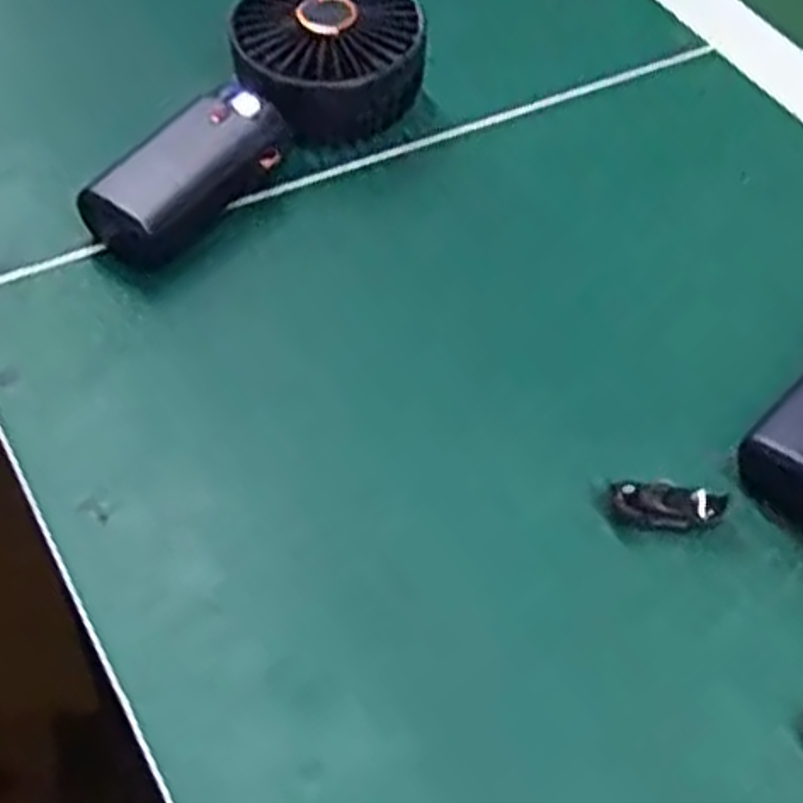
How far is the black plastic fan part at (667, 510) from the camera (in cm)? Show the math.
Edge pixels: (605, 502), (725, 512)
Real size ≈ 4.2 cm
Size in pixels = √((725 − 605)² + (512 − 502)²) = 120 px
Focal length ≈ 1170 px
Depth = focal length × real size / size in pixels = 1170 × 4.2 / 120 = 41.0 cm
